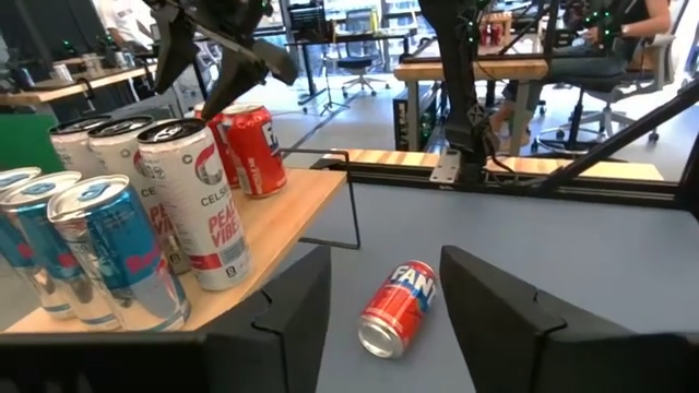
What is the longest dimension of the red can near (394, 312)? Roughly is fine. Don't use digits.
Answer:
Five inches.
is the red can near (394, 312) thinner than 1 inch across
Answer yes or no.
Answer:
No.
Identify the one closer to the camera: the slim can near (98, 216) or the blue-tab can near (15, 250).
Answer:
The slim can.
Which of the two, the red can near (394, 312) or the blue can near (25, 201), is further from the camera?
Answer:
The red can.
